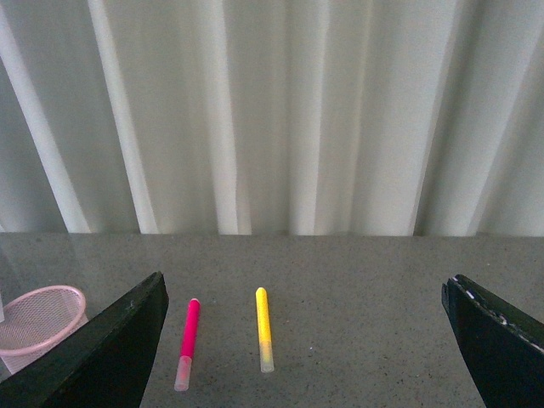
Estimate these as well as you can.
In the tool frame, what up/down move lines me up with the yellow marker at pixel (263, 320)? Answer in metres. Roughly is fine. Down by 0.28m
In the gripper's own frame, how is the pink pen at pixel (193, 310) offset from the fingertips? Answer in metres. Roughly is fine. Left by 0.12m, down by 0.28m, forward by 0.25m
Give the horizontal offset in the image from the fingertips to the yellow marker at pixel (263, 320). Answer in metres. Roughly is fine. Left by 0.02m
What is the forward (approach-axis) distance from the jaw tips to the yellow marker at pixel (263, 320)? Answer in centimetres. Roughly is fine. 23cm
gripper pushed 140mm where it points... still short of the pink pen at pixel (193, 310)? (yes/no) Yes
